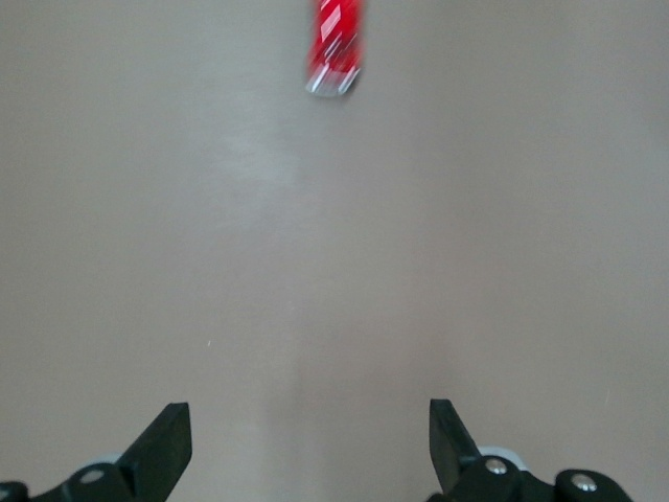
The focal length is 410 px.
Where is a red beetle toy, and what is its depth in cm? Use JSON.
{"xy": [336, 48], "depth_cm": 37.7}
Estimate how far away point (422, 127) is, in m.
0.393
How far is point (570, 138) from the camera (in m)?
0.406
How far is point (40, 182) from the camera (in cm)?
35.7
